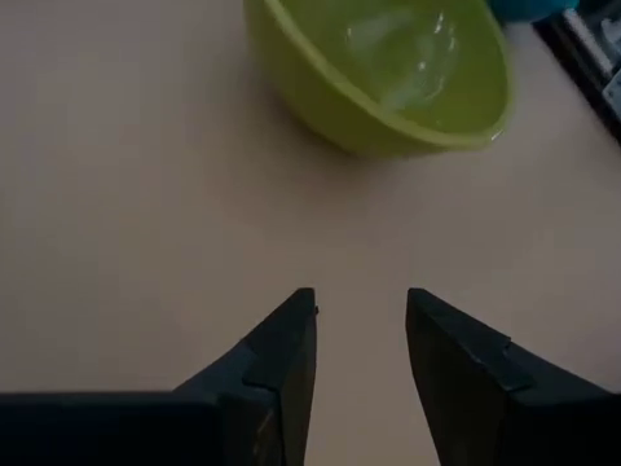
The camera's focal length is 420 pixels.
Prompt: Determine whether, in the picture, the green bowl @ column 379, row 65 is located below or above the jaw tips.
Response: Above

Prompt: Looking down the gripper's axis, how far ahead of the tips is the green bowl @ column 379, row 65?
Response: 22 cm

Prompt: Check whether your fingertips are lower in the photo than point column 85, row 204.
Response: Yes

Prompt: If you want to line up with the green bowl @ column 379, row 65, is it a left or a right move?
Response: Right

